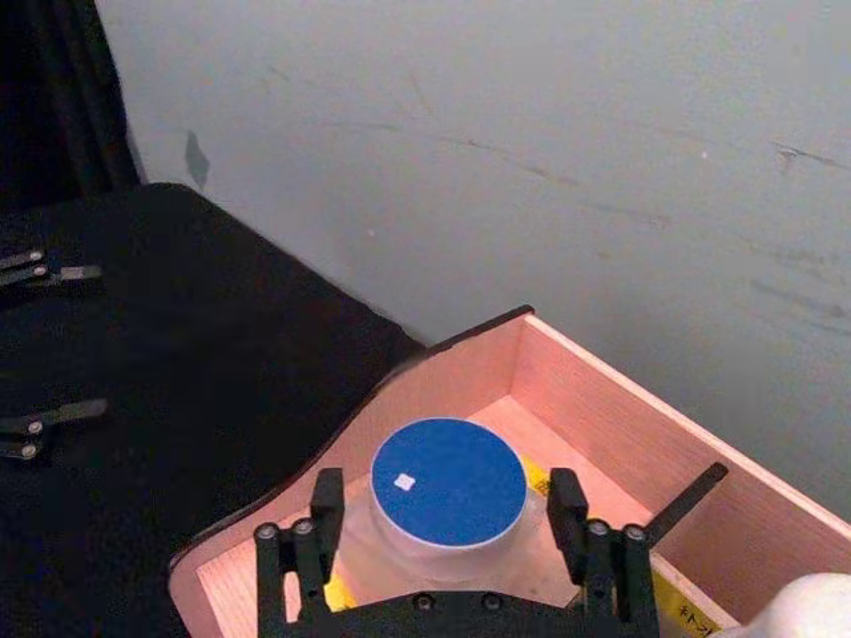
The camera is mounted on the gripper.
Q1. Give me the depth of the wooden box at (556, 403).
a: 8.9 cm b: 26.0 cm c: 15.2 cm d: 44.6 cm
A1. b

